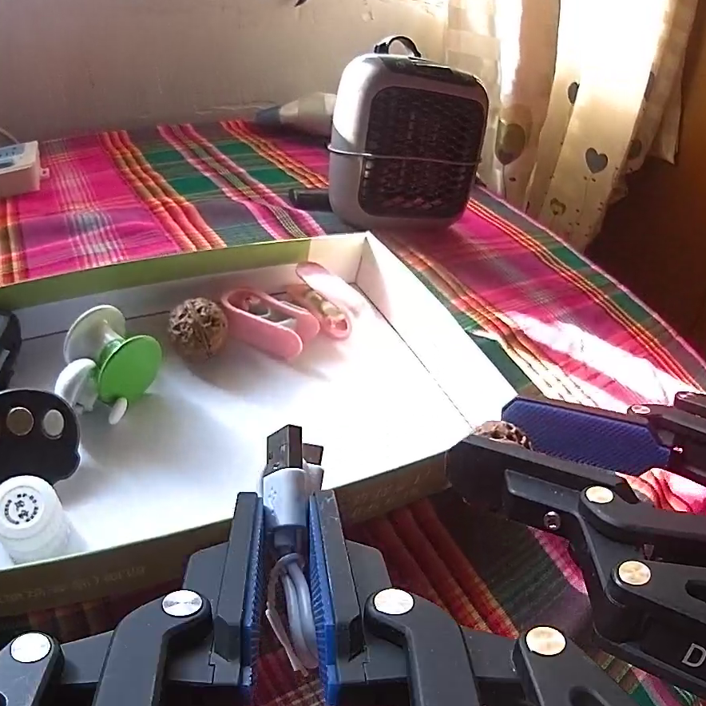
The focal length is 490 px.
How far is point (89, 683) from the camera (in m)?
0.062
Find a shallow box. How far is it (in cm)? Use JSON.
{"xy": [410, 477], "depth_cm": 17.2}
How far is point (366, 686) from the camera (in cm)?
6.5
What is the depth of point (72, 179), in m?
0.383
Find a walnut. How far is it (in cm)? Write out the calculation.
Location: (195, 330)
Opposite edges: (193, 355), (202, 297)
Apparent span = sqrt((202 - 193)**2 + (355 - 297)**2) = 59 px
Physical span ~ 2.8 cm
Distance from the camera = focal length * physical span / apparent span = 490 * 2.8 / 59 = 23.3 cm
